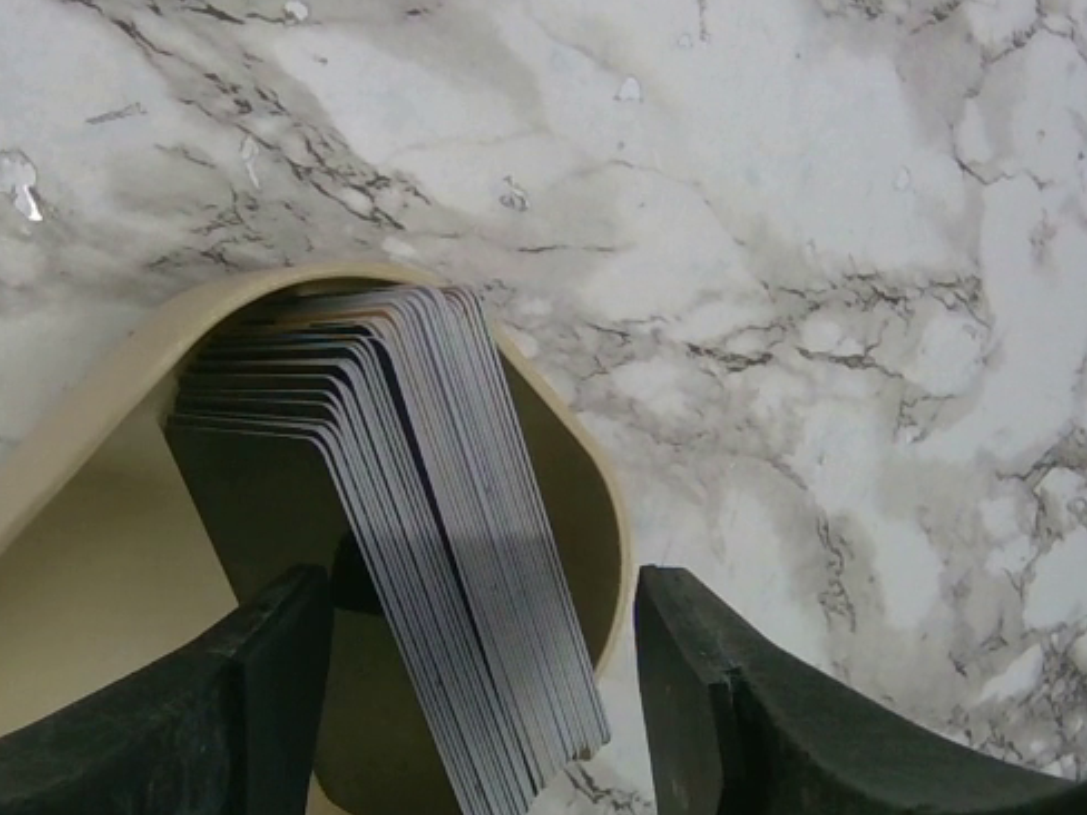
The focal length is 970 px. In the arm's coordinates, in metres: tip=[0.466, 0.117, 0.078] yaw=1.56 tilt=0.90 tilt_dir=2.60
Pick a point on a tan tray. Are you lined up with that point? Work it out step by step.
Tan tray: pixel (61, 586)
Going straight down, the gripper lands at: (481, 582)
Offset right in the image ≈ -0.053 m
Offset up in the image ≈ -0.006 m
Image right, in the arm's axes = (cos(yaw), sin(yaw)) = (cos(1.56), sin(1.56)) = (0.011, 1.000)
Image up, in the arm's axes = (-sin(yaw), cos(yaw)) = (-1.000, 0.011)
Move = offset right × image right + offset up × image up = -0.053 × (0.011, 1.000) + (-0.006) × (-1.000, 0.011) = (0.005, -0.053) m
New position = tip + move = (0.466, 0.117) + (0.005, -0.053) = (0.471, 0.064) m
Length of the move = √(0.005² + (-0.053)²) = 0.053 m
Lined up (within 0.02 m)? 0.053 ≥ 0.02, so no
